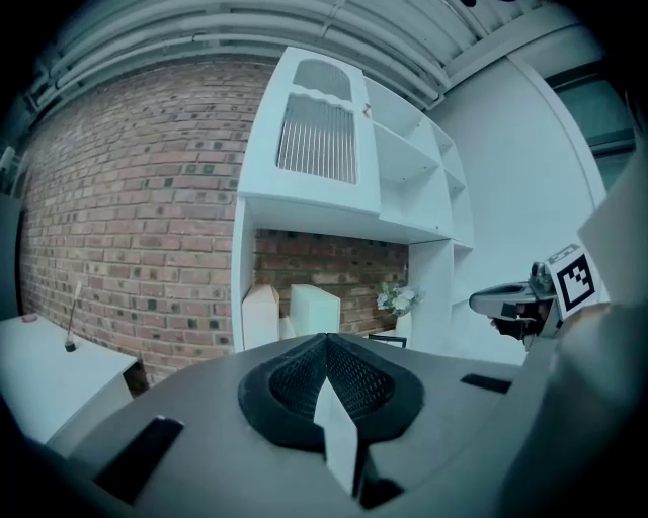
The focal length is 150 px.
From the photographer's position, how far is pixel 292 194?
0.262 metres

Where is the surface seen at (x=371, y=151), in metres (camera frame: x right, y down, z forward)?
(0.112, -0.272, 0.336)

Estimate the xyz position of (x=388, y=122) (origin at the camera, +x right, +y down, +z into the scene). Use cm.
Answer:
(31.7, -70.3, 61.1)

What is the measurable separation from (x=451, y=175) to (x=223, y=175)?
0.985m

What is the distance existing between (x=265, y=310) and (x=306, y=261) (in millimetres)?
365

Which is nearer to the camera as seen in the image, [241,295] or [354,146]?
[241,295]

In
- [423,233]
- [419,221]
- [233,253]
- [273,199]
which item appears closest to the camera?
[233,253]

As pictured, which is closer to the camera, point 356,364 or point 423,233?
point 356,364

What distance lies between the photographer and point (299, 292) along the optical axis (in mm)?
369

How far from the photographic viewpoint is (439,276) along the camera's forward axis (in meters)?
0.544

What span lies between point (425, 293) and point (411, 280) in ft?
0.327

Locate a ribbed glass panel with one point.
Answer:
(318, 138)

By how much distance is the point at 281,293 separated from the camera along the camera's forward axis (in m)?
0.556

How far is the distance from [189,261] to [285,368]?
1.949 feet

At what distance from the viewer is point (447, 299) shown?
506mm

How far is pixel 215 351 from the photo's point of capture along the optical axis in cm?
45.1

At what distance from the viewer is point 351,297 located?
2.204ft

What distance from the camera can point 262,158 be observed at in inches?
9.56
